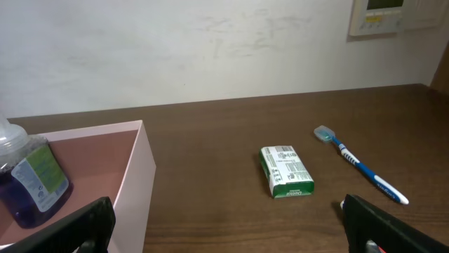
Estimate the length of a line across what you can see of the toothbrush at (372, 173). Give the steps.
Real span ~ 18.7 cm
Endpoints: (317, 128), (408, 203)
Span in the image = sqrt((408 - 317)**2 + (203 - 128)**2) = 118 px
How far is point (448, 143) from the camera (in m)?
0.390
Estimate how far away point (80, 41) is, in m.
0.544
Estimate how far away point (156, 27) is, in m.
0.537
